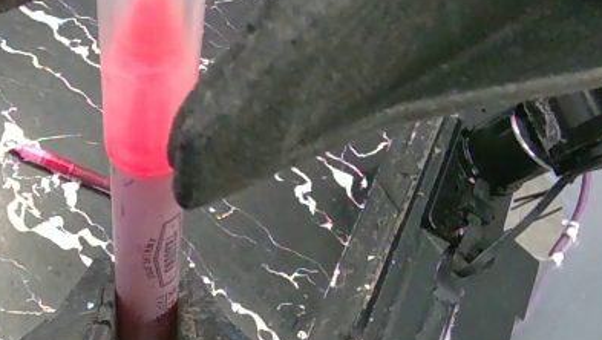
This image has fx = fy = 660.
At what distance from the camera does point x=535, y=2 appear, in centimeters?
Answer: About 9.5cm.
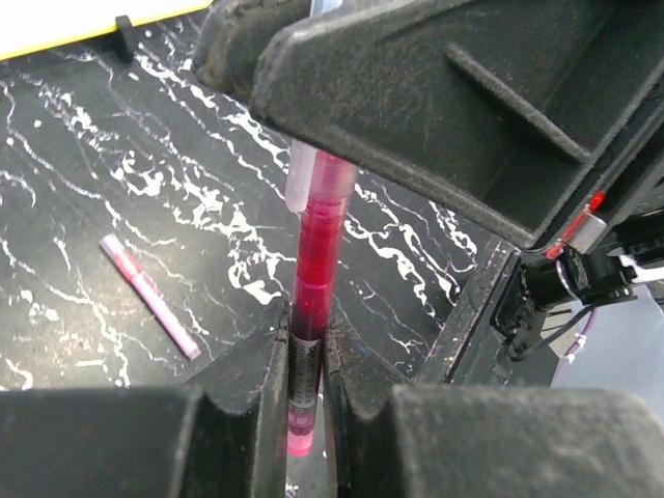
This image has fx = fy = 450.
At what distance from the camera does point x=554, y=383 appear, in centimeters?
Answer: About 57.6cm.
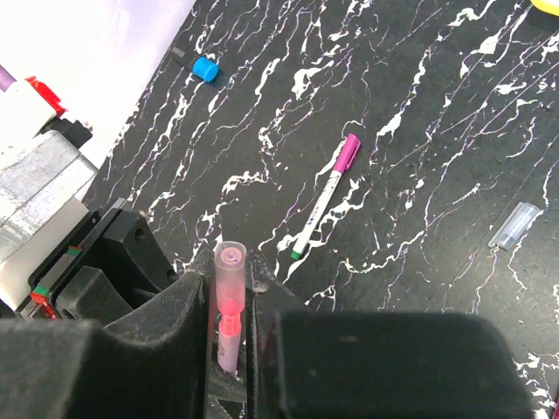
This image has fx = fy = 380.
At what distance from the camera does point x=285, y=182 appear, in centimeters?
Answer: About 43.0cm.
